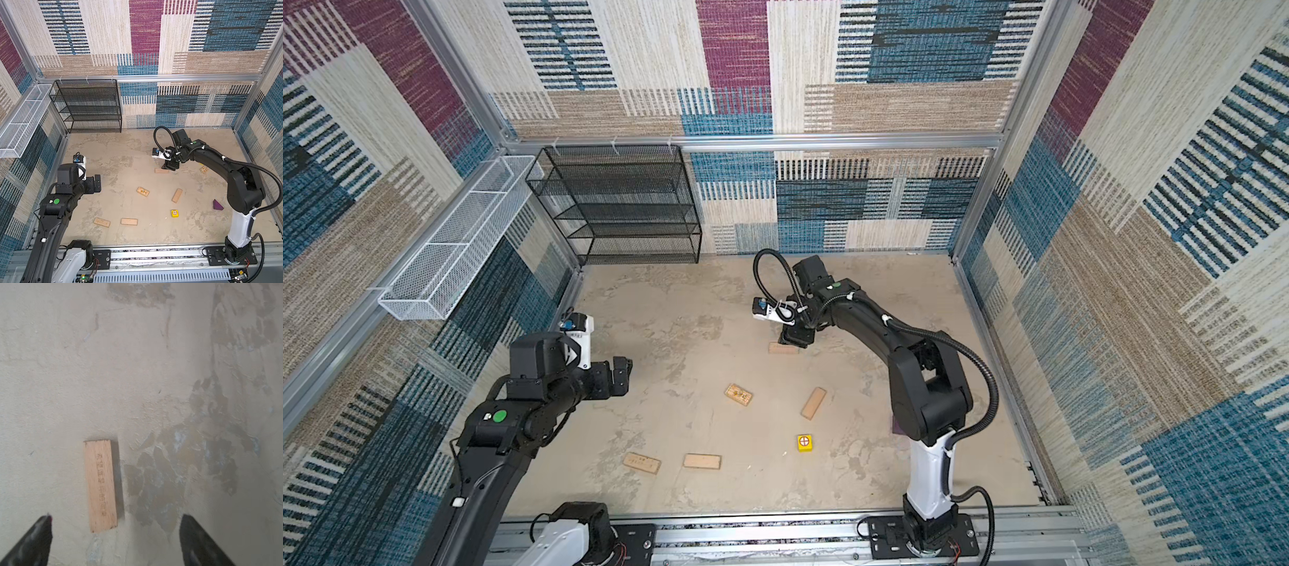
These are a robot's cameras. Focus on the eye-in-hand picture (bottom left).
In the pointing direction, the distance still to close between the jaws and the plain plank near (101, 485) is 7.2 centimeters.
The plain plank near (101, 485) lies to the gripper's left.
